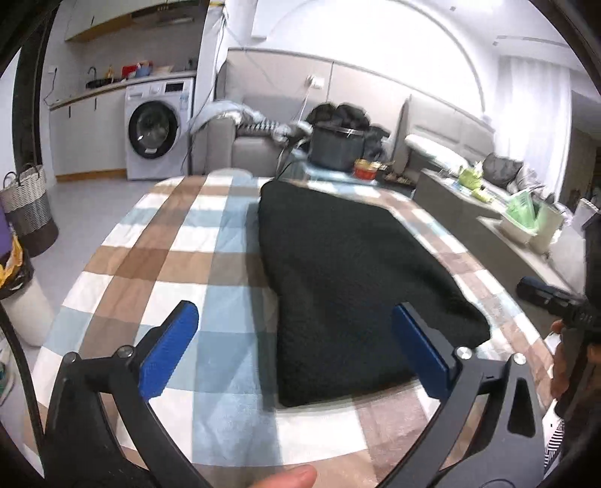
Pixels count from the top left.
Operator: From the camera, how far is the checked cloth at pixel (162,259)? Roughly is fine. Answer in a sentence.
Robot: In this image, the depth of the checked cloth at pixel (162,259) is roughly 0.28 meters.
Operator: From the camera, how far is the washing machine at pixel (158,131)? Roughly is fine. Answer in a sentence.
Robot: In this image, the depth of the washing machine at pixel (158,131) is roughly 1.78 meters.
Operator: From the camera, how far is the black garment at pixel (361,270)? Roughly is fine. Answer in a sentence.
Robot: In this image, the depth of the black garment at pixel (361,270) is roughly 0.30 meters.
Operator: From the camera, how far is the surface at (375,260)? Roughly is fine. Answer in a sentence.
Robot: In this image, the depth of the surface at (375,260) is roughly 0.33 meters.
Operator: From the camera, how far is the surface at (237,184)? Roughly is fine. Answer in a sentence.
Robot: In this image, the depth of the surface at (237,184) is roughly 0.58 meters.
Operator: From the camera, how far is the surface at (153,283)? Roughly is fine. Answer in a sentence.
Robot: In this image, the depth of the surface at (153,283) is roughly 0.24 meters.
